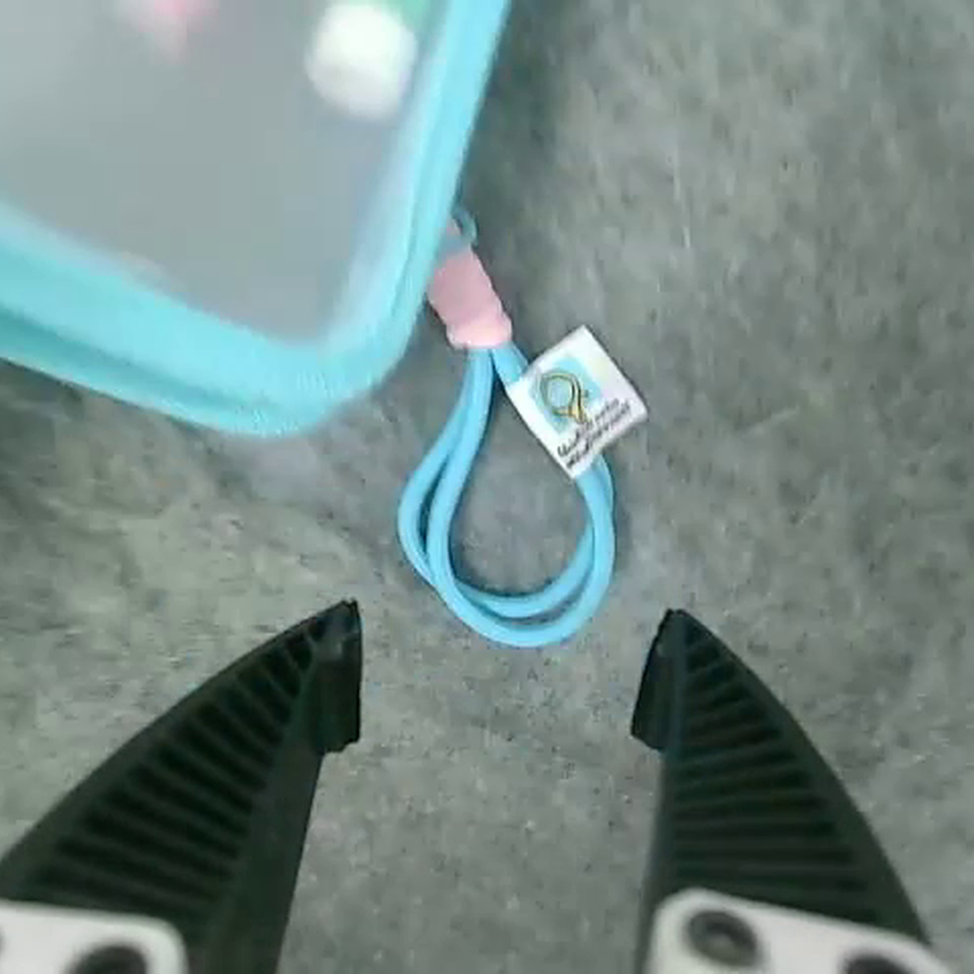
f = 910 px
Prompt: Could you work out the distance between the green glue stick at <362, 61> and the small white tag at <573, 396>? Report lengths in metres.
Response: 0.096

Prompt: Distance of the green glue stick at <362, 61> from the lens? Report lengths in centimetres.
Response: 21.9

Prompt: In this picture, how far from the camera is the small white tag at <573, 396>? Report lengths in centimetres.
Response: 23.9

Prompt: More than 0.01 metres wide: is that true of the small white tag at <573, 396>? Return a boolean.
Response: True

